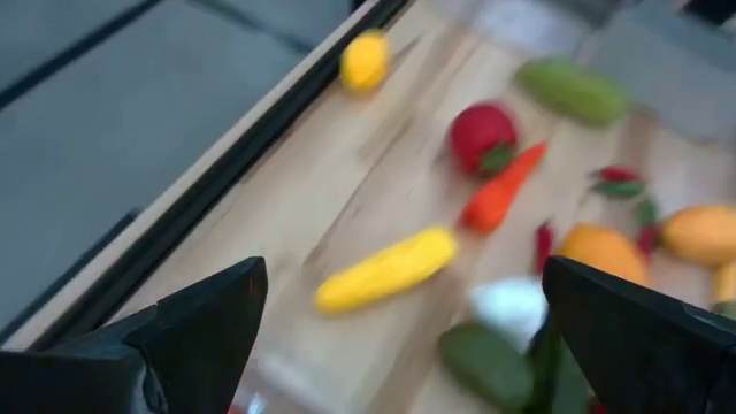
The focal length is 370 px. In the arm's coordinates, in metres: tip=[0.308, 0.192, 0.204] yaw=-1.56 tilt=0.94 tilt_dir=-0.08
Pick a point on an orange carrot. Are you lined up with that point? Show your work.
Orange carrot: pixel (487, 208)
Going straight down, the gripper lands at: (351, 385)
Error right in the picture: about 0.109 m
Error up in the picture: about 0.137 m
Picture right, in the arm's axes = (cos(yaw), sin(yaw)) = (cos(-1.56), sin(-1.56)) = (0.011, -1.000)
Picture up, in the arm's axes = (-sin(yaw), cos(yaw)) = (1.000, 0.011)
Move = error right * picture right + error up * picture up = 0.109 * (0.011, -1.000) + 0.137 * (1.000, 0.011) = (0.138, -0.107) m
Goal = tip + move = (0.308, 0.192) + (0.138, -0.107) = (0.446, 0.085) m
Length of the move = sqrt(0.138^2 + (-0.107)^2) = 0.175 m
Lined up (within 0.02 m)? 0.175 >= 0.02, so no
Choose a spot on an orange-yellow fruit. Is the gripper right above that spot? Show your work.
Orange-yellow fruit: pixel (596, 246)
Going straight down, the gripper lands at: (351, 385)
Error right in the picture: about 0.197 m
Error up in the picture: about 0.103 m
Picture right, in the arm's axes = (cos(yaw), sin(yaw)) = (cos(-1.56), sin(-1.56)) = (0.011, -1.000)
Picture up, in the arm's axes = (-sin(yaw), cos(yaw)) = (1.000, 0.011)
Move = error right * picture right + error up * picture up = 0.197 * (0.011, -1.000) + 0.103 * (1.000, 0.011) = (0.105, -0.196) m
Goal = tip + move = (0.308, 0.192) + (0.105, -0.196) = (0.413, -0.004) m
Length of the move = sqrt(0.105^2 + (-0.196)^2) = 0.222 m
Lined up (within 0.02 m)? 0.222 >= 0.02, so no
